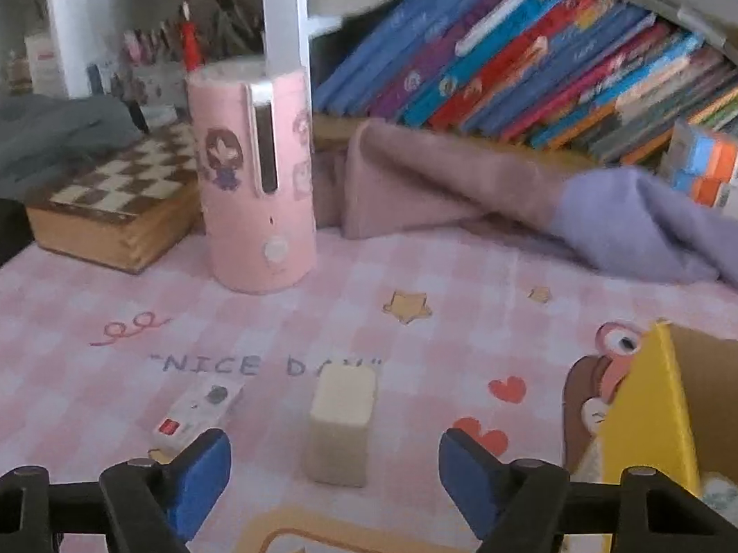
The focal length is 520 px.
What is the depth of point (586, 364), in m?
0.335
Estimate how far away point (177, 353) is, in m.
0.353
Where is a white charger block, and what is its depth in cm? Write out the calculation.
Location: (342, 409)
Edges: (310, 420), (369, 427)
Size in pixels = √((369 - 310)² + (427 - 420)²) = 59 px
Real size ≈ 2.8 cm
Distance from the camera = focal length × real size / size in pixels = 520 × 2.8 / 59 = 24.7 cm
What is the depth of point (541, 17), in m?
0.445
